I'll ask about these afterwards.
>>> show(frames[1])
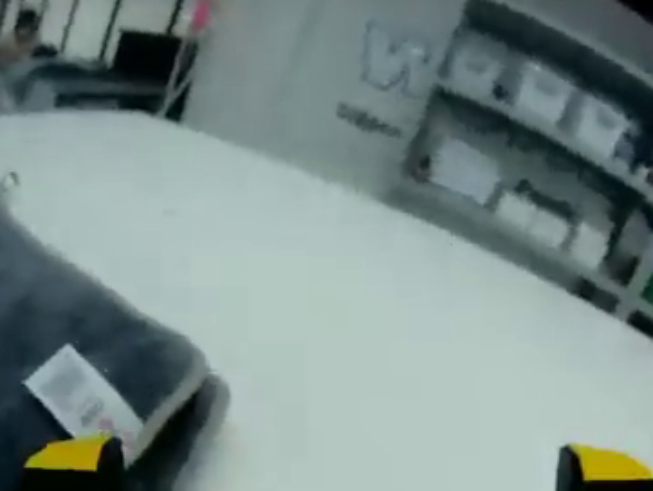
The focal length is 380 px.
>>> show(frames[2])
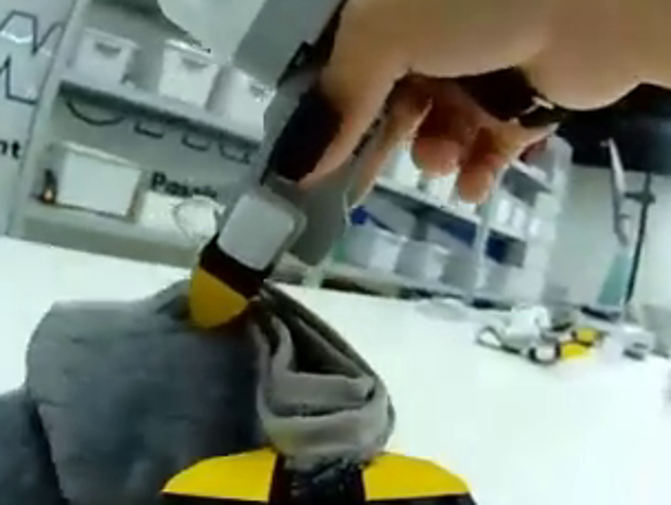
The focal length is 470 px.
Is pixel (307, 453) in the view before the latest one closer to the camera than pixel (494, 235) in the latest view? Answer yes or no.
Yes

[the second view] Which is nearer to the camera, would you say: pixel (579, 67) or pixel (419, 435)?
Pixel (579, 67)

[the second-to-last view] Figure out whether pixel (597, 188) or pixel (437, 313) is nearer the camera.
Pixel (437, 313)

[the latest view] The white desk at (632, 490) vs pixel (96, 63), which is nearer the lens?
The white desk at (632, 490)

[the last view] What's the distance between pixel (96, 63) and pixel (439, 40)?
Roughly 2.06 m

